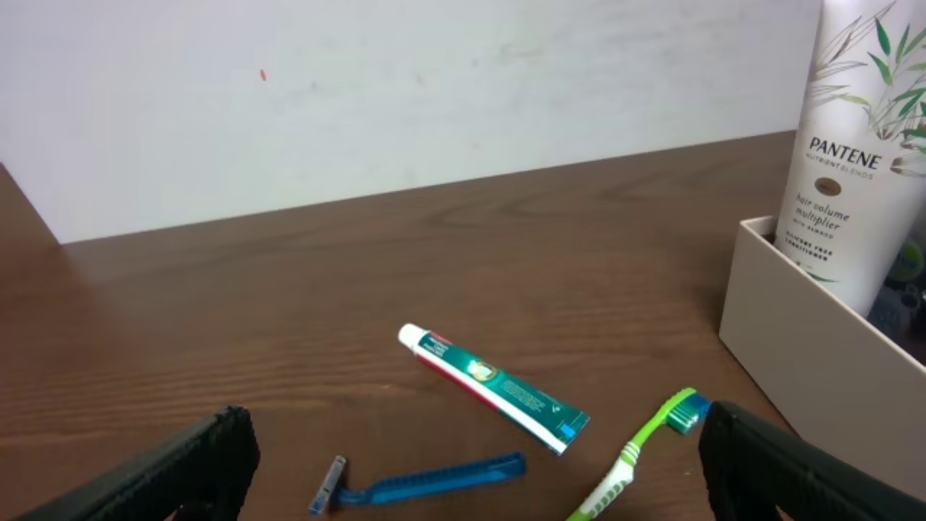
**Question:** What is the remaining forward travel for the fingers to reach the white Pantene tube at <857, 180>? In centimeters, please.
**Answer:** 13.3cm.

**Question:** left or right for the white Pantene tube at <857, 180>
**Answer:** Right.

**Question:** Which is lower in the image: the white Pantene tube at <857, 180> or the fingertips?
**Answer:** The fingertips.

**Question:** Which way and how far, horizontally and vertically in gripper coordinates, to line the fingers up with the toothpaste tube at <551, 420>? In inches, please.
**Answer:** 2.0in right, 5.2in down.

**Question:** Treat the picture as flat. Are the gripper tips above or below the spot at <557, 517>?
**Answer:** Above.

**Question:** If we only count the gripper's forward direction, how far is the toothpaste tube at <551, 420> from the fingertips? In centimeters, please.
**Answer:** 13.6cm.

